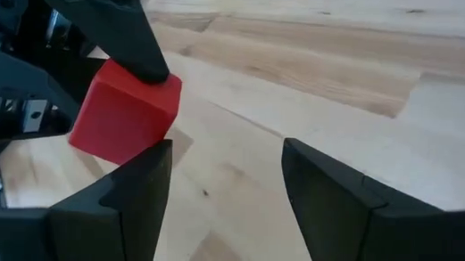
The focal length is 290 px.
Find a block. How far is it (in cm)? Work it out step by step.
Position in the image: (125, 111)
Edges: (85, 96), (169, 129)
Size in pixels = sqrt((169 - 85)**2 + (129 - 96)**2) = 90 px
Real size ~ 3.0 cm
Distance from the camera = focal length * real size / size in pixels = 290 * 3.0 / 90 = 9.7 cm
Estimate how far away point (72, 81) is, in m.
0.15
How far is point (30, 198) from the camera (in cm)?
43.9
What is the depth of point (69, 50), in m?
0.16
